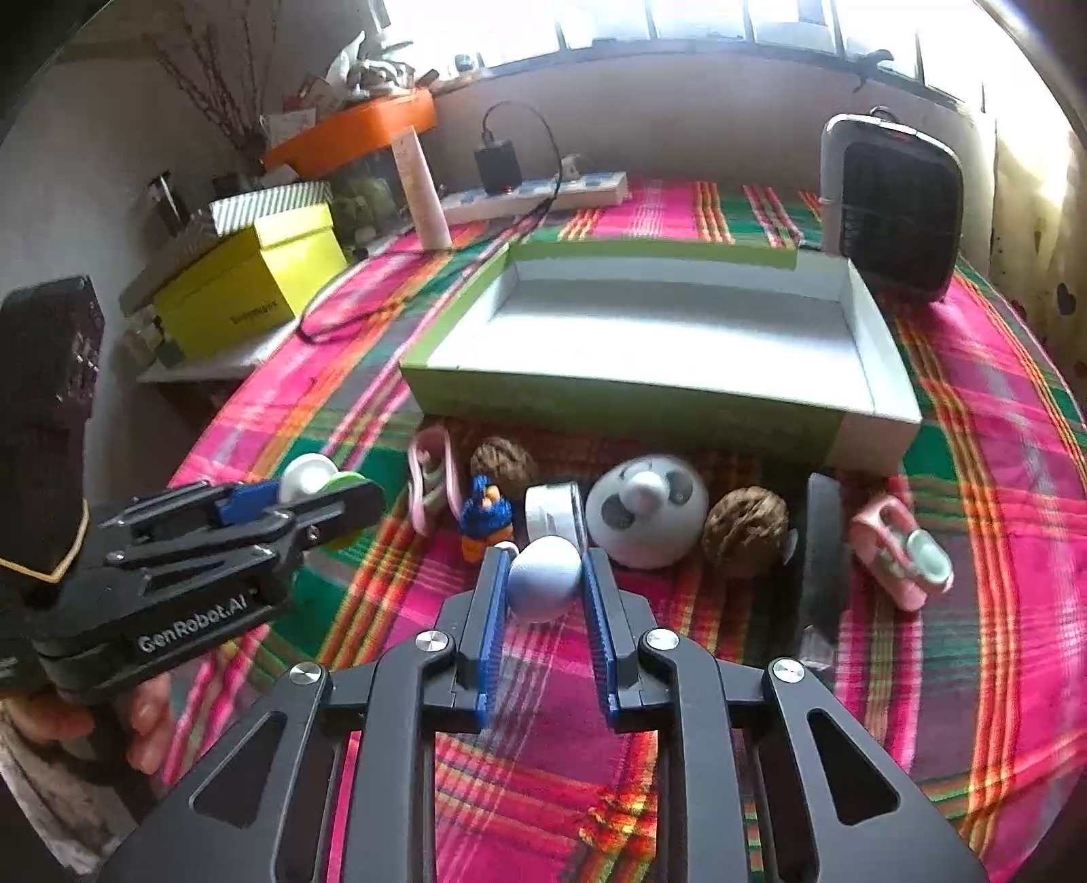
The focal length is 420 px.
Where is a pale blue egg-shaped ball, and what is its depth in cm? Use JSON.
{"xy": [545, 576], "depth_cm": 10.8}
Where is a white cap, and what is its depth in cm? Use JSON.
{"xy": [554, 507], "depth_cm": 14.1}
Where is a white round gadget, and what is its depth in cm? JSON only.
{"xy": [646, 510], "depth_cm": 13.9}
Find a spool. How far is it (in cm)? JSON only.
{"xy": [313, 476], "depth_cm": 15.8}
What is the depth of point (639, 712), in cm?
6.2
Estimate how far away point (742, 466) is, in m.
0.160
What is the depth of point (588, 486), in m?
0.172
